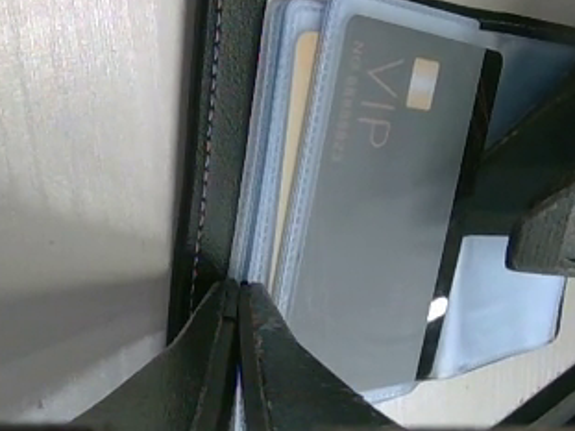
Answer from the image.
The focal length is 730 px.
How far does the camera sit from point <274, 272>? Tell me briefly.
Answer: Judging by eye, point <274, 272> is 15.0 cm from the camera.
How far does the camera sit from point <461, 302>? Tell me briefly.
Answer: Judging by eye, point <461, 302> is 19.9 cm from the camera.
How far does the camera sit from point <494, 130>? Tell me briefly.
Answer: Judging by eye, point <494, 130> is 19.0 cm from the camera.
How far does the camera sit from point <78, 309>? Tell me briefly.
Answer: Judging by eye, point <78, 309> is 12.9 cm from the camera.
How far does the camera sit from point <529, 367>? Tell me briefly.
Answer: Judging by eye, point <529, 367> is 26.0 cm from the camera.
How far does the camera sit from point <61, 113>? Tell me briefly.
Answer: Judging by eye, point <61, 113> is 11.9 cm from the camera.
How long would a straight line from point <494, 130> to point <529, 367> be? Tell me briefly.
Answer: The 3D distance between point <494, 130> and point <529, 367> comes to 10.8 cm.
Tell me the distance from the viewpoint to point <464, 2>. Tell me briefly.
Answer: The range from the camera to point <464, 2> is 18.9 cm.
